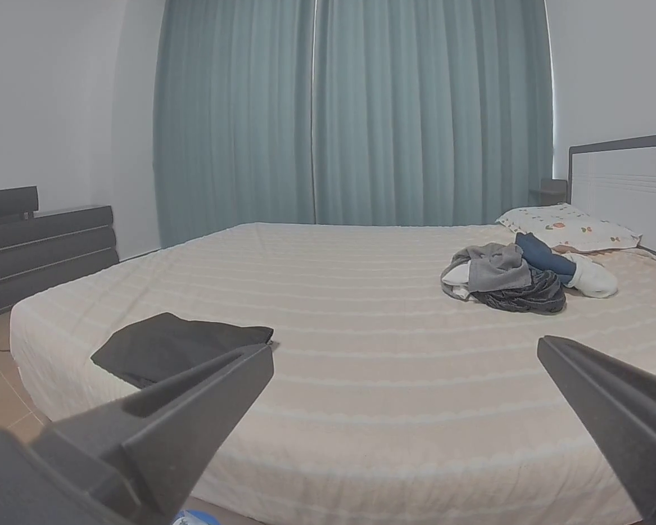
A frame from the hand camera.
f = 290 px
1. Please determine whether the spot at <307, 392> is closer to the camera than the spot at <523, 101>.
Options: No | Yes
Yes
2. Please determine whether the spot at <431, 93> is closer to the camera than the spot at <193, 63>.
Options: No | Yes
Yes
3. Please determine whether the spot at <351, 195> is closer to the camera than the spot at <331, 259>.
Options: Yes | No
No
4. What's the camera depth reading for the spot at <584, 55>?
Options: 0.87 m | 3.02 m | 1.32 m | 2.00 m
0.87 m
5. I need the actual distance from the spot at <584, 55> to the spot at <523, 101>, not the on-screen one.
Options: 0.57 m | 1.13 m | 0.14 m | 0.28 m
0.57 m
